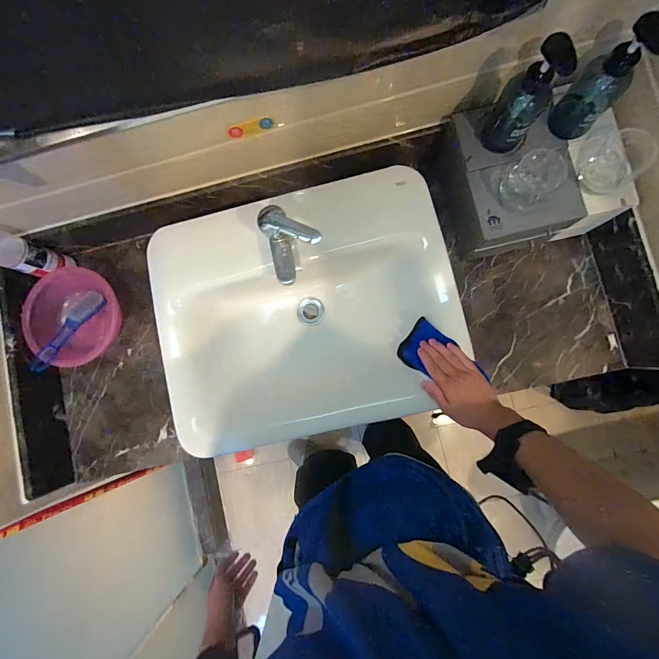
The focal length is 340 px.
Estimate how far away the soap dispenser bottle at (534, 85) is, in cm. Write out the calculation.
Opposite edges: (569, 36), (487, 149)
Physical size ~ 20.3 cm
Apparent size = sqrt((569 - 487)**2 + (149 - 36)**2) = 140 px
Depth = focal length * physical size / apparent size = 340 * 20.3 / 140 = 49.3 cm
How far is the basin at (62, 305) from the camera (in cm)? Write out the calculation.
Opposite edges: (72, 265), (72, 368)
Physical size ~ 21.6 cm
Apparent size = 368 - 265 = 103 px
Depth = focal length * physical size / apparent size = 340 * 21.6 / 103 = 71.3 cm
